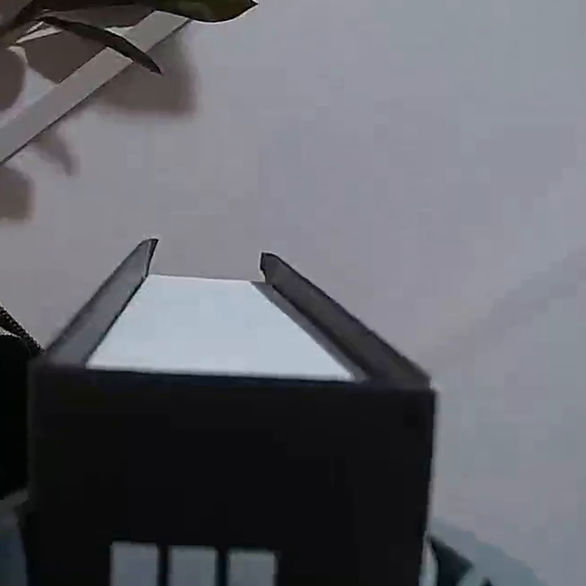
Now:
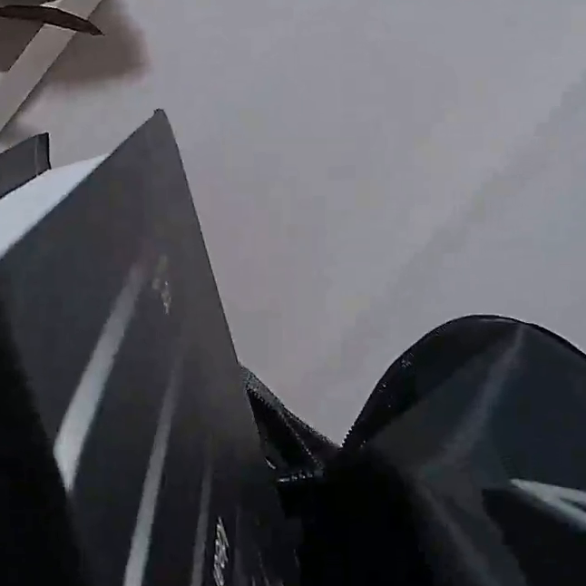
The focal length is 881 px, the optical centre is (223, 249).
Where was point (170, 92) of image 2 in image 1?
[212, 141]
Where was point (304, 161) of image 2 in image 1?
[324, 242]
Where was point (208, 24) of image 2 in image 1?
[265, 86]
